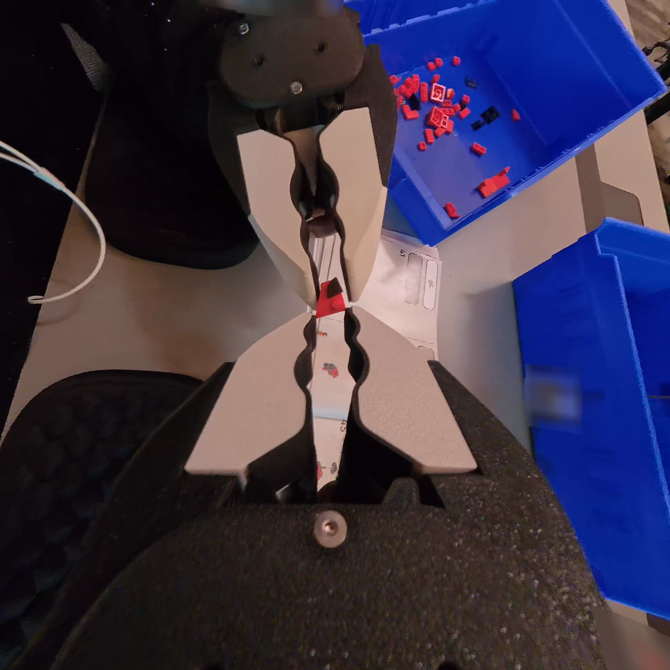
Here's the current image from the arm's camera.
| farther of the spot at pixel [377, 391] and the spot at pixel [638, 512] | the spot at pixel [638, 512] |
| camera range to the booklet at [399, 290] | 27.8 centimeters |
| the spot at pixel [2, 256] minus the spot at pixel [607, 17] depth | -12.2 centimeters |
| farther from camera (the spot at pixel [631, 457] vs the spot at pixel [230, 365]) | the spot at pixel [631, 457] |
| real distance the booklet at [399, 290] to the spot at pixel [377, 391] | 21.0 centimeters |
